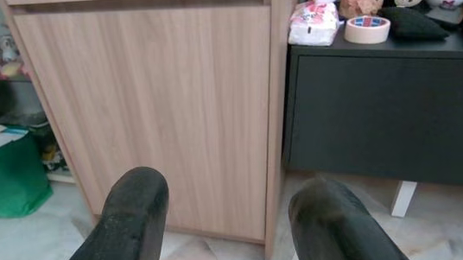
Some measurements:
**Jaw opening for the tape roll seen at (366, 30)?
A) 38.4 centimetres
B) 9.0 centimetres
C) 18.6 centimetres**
B) 9.0 centimetres

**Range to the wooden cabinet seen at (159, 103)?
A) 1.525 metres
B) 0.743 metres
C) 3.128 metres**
B) 0.743 metres

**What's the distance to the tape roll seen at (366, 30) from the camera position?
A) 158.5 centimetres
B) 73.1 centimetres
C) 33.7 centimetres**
B) 73.1 centimetres

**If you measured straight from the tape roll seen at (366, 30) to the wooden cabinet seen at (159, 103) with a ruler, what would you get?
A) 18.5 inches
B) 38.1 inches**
A) 18.5 inches

